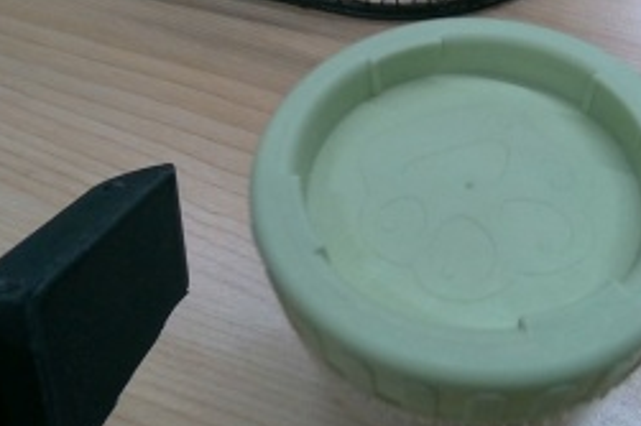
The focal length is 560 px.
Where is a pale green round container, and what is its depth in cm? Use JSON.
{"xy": [483, 218], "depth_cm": 10.0}
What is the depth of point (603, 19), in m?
0.235
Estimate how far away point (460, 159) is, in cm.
10.9
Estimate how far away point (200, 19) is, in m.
0.251
